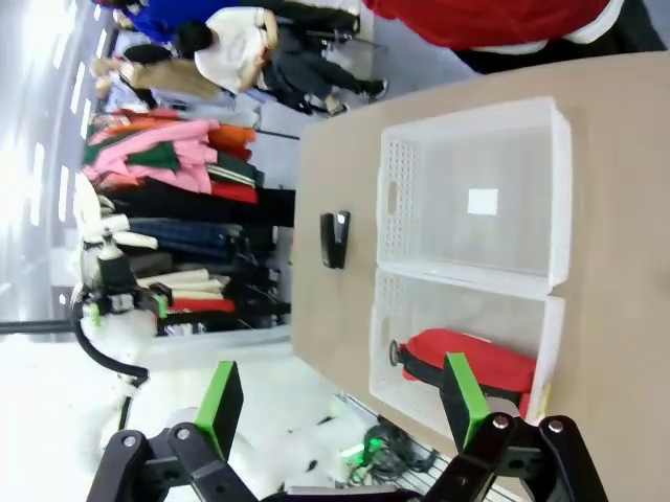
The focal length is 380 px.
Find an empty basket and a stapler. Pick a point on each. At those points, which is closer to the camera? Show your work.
Empty basket: pixel (471, 192), depth ≈ 51.6 cm
Stapler: pixel (333, 238), depth ≈ 76.3 cm
Comparison: 51.6 < 76.3
Closer: empty basket
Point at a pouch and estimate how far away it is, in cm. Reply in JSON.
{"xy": [494, 366], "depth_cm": 41.0}
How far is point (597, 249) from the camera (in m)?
0.363
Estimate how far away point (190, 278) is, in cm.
185.5
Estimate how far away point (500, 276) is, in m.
0.444
